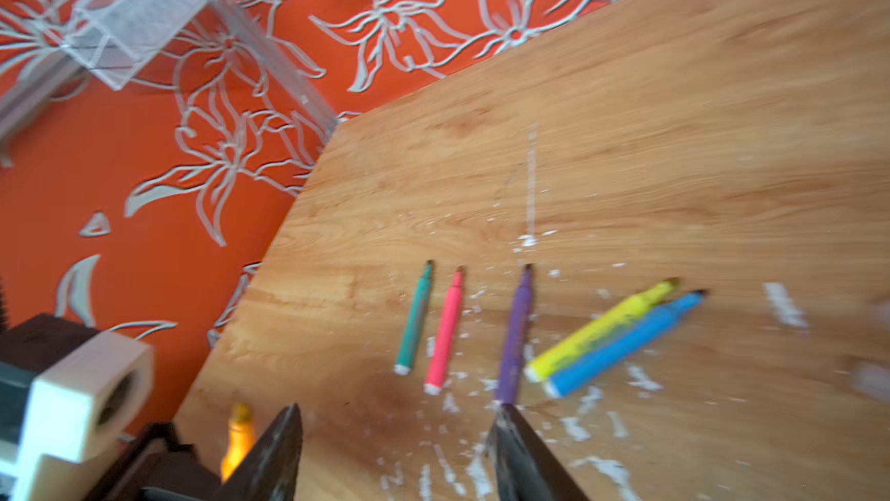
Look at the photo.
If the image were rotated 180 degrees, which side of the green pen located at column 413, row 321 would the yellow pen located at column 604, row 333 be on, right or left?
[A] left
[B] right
[A]
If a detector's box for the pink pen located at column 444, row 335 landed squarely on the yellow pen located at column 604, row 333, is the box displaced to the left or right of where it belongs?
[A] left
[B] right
[B]
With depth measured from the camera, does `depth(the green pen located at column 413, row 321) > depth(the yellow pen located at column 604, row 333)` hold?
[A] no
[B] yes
[B]
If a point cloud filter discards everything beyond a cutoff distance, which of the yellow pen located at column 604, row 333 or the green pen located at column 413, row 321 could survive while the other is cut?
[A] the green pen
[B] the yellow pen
[B]
